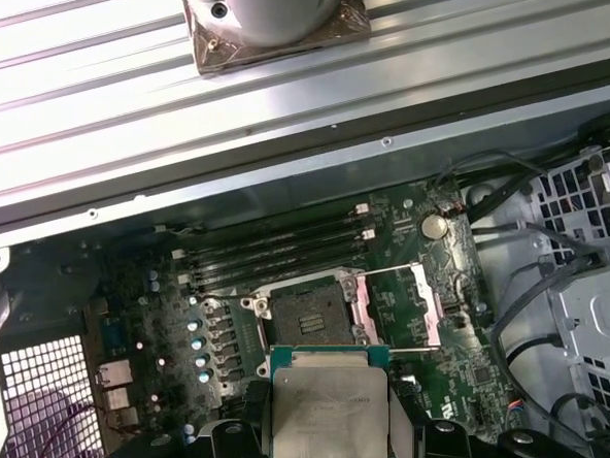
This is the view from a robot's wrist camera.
Identify whichever of the spot at [576, 113] and the cpu cover at [397, 308] lies farther from the camera. cpu cover at [397, 308]
Looking at this photo, is the spot at [208, 292] or the spot at [281, 157] farther from where the picture was taken? spot at [208, 292]
Compare the depth of the spot at [603, 426] and the spot at [481, 100]. Which is farther? spot at [603, 426]
Quick one: depth of the spot at [373, 215]? Answer in cm. Number only. 33.3
Camera-to-spot at [263, 270] range? Answer in cm. Number only. 32.9
Please give distance of the cpu cover at [397, 308] from the spot at [208, 292]. Answer in cm. Number only. 15.2
